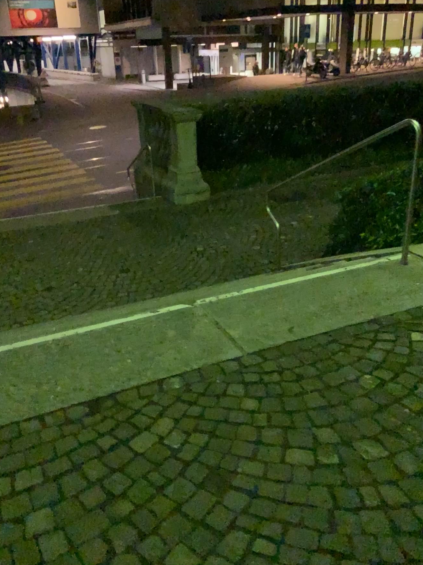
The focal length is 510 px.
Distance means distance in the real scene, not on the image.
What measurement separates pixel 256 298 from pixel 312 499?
1.55 meters

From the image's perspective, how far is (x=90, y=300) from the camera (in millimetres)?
4935

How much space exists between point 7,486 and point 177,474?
612mm

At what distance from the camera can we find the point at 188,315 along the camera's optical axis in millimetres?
3023

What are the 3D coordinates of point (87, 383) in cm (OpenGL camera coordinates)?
(-59, -48, -245)

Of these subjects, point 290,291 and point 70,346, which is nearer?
point 70,346

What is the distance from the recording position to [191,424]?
216 centimetres

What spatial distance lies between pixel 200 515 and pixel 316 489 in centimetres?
42

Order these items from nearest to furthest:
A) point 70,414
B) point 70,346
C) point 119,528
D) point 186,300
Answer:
point 119,528 < point 70,414 < point 70,346 < point 186,300

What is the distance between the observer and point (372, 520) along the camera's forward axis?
1695mm

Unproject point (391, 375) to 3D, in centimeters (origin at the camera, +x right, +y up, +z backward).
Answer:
(84, -43, -241)

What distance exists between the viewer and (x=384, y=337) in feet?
8.94

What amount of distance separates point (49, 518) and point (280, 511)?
0.78 meters

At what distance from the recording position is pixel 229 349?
269 cm

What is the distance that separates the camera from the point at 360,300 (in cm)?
311

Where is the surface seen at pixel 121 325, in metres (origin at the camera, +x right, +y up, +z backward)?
(-0.52, -0.24, -2.96)

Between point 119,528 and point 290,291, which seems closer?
point 119,528

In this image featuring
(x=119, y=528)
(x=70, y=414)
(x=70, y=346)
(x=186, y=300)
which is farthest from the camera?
(x=186, y=300)

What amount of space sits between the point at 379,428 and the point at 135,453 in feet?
3.21

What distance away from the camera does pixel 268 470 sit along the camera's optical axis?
6.27ft

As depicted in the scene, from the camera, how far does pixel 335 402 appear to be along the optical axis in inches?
88.8

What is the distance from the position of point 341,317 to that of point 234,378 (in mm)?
823
